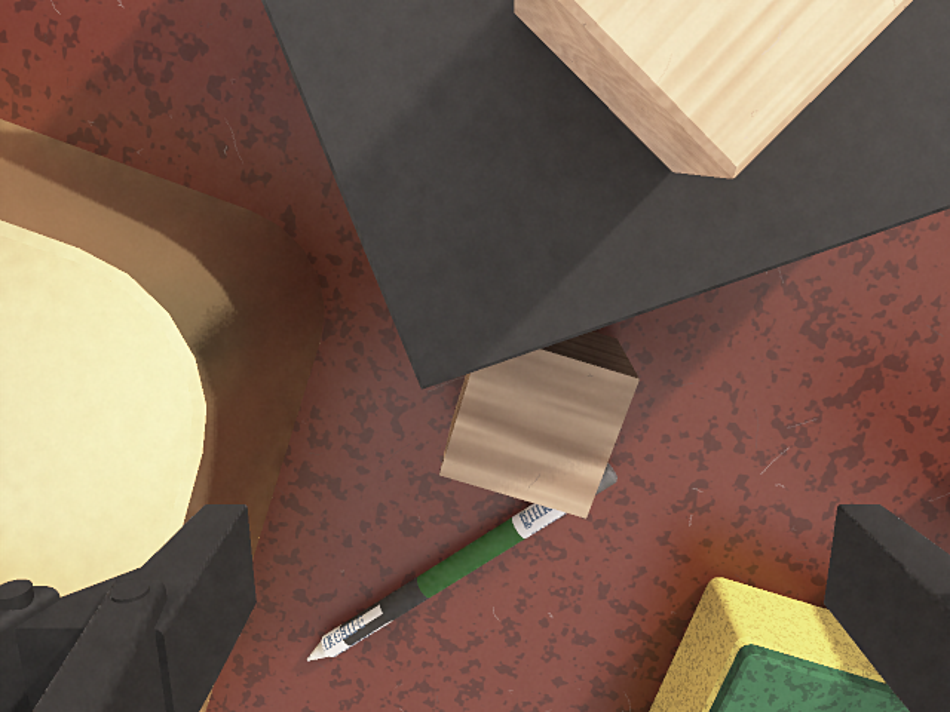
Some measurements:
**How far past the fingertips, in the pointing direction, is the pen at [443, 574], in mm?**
Approximately 84 millimetres.

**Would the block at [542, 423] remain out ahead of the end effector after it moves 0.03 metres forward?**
Yes

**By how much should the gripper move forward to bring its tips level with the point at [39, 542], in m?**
The point at [39, 542] is 0.094 metres ahead.

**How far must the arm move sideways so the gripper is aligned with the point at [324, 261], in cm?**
Something like 5.4 centimetres to the left.

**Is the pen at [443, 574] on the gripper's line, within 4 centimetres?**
No

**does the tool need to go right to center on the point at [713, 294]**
Yes

